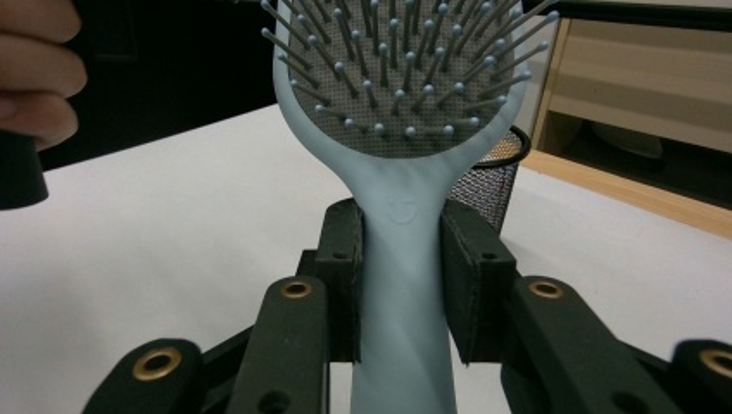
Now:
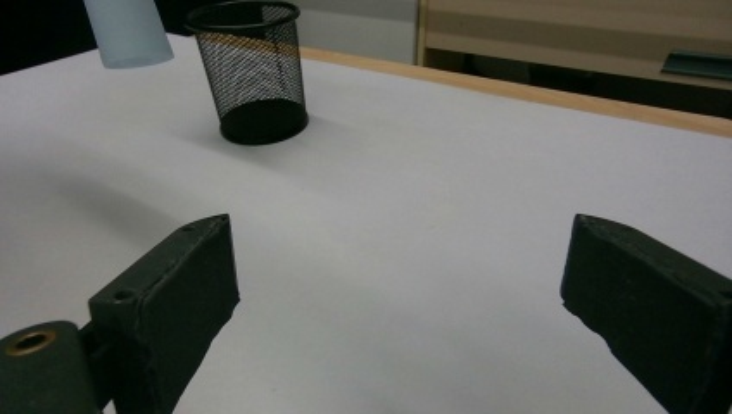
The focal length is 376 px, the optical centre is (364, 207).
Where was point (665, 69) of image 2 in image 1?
out of view
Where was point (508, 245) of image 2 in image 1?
out of view
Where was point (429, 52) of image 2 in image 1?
[549, 116]
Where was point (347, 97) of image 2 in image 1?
[533, 214]
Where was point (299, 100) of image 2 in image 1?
[500, 229]
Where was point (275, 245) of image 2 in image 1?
out of view
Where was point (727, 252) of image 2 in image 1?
out of view
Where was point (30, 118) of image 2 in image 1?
[210, 191]
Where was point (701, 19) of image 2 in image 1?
out of view
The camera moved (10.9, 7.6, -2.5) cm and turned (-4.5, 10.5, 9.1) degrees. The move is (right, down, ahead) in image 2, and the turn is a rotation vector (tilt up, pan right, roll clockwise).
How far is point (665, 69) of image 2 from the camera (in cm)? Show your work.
In image 1: out of view, so can't triangulate
Depth ≈ 113.0 cm
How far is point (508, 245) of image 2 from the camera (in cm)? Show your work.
In image 1: out of view, so can't triangulate
Depth ≈ 23.0 cm
